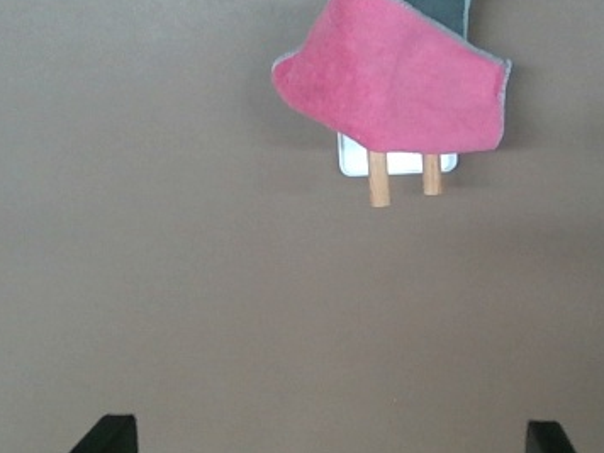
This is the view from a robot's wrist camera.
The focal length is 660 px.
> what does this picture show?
a pink cloth and a dark grey one lie over a white object with two wooden sticks poking out, all on a plain brownish surface, with black gripper tips at the bottom edge.
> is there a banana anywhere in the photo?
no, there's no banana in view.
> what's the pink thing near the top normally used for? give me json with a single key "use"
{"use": "wiping and cleaning surfaces"}
> Of the crimson cloth seen at 397,82 and the spot at pixel 576,24, which has the smaller depth? Answer in a sentence.
Of the crimson cloth seen at 397,82 and the spot at pixel 576,24, the one in front from the camera's view is the crimson cloth seen at 397,82.
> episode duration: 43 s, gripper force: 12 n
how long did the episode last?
the episode lasted 43 s.
